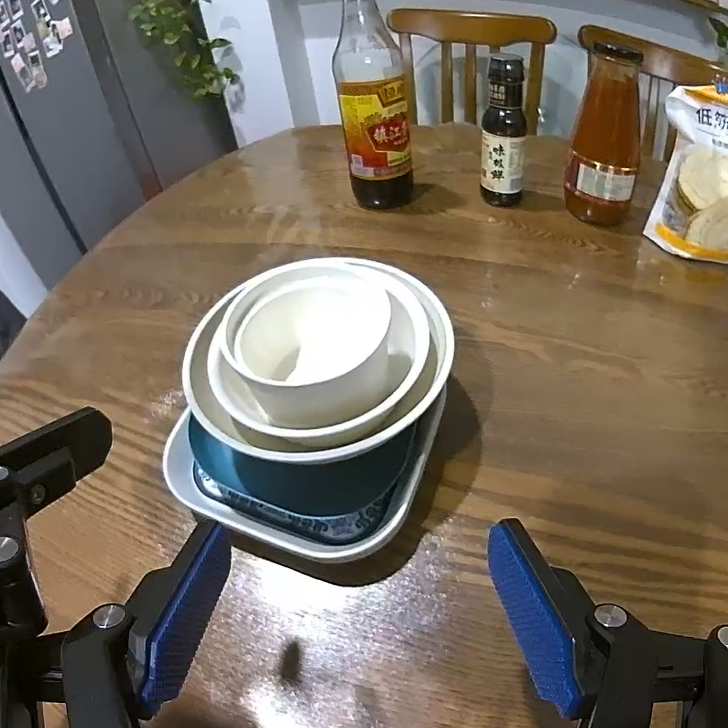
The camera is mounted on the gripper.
breadth of the small deep white cup-like bowl seen at 313,343 (millimetres): 75
measured depth of the small deep white cup-like bowl seen at 313,343 (millimetres): 247
distance camera to the wide shallow white bowl seen at 211,416 (millimetres): 212
the wide shallow white bowl seen at 211,416 distance from the small deep white cup-like bowl seen at 313,343 (millimetres): 71
